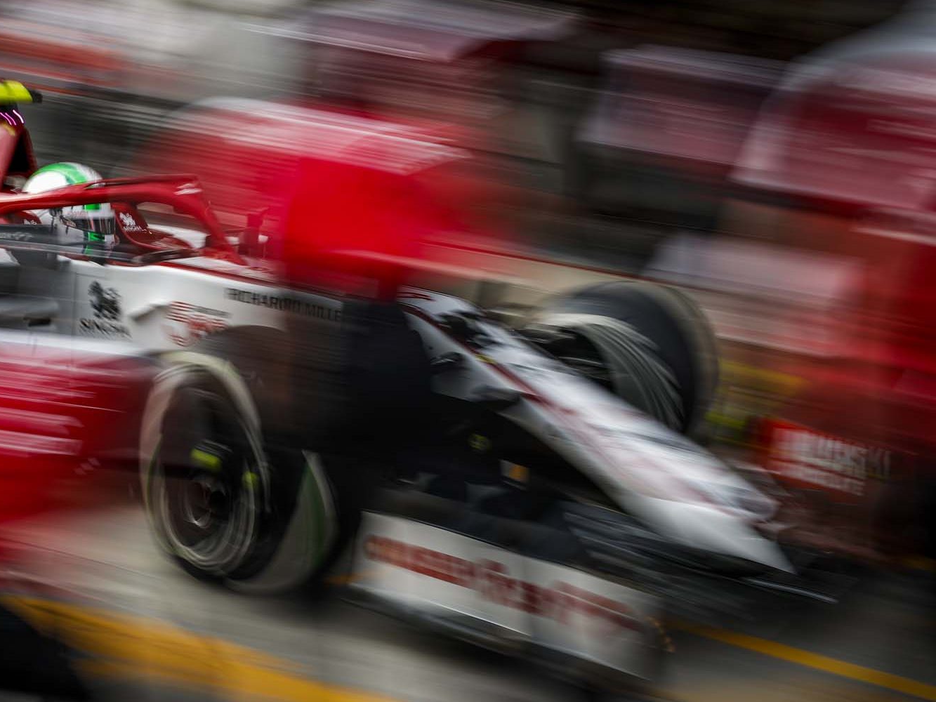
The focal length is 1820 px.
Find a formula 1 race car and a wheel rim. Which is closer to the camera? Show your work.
Formula 1 race car: pixel (210, 314), depth ≈ 531.2 cm
Wheel rim: pixel (206, 483), depth ≈ 476.4 cm
Comparison: 476.4 < 531.2
Closer to the camera: wheel rim
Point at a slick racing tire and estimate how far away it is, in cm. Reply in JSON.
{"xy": [232, 470], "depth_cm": 468.7}
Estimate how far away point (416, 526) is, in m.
4.504
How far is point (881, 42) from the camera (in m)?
3.769
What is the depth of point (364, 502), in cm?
452.8
